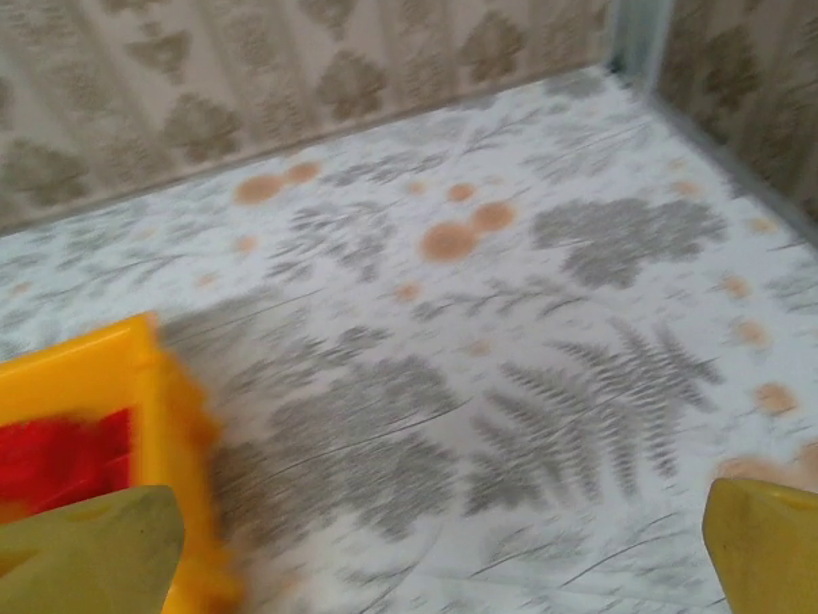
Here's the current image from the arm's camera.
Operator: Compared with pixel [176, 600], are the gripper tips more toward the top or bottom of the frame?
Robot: top
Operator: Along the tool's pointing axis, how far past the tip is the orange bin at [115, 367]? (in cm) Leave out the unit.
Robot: 16.2
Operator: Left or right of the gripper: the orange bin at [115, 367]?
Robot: left
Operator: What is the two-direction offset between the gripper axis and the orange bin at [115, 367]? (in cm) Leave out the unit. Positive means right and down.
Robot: [-16.5, 7.1]
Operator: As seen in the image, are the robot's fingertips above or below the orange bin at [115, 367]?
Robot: below
